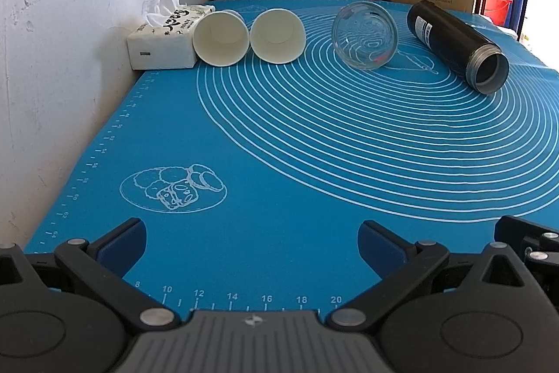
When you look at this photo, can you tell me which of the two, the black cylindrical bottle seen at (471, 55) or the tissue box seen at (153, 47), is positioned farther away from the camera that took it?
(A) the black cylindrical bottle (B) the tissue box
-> (B)
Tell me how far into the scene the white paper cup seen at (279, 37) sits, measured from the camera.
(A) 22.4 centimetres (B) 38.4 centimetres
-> (B)
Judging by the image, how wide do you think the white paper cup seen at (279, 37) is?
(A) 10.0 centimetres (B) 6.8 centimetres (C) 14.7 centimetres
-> (B)
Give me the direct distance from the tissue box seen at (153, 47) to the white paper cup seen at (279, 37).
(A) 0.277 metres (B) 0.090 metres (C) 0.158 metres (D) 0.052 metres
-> (C)
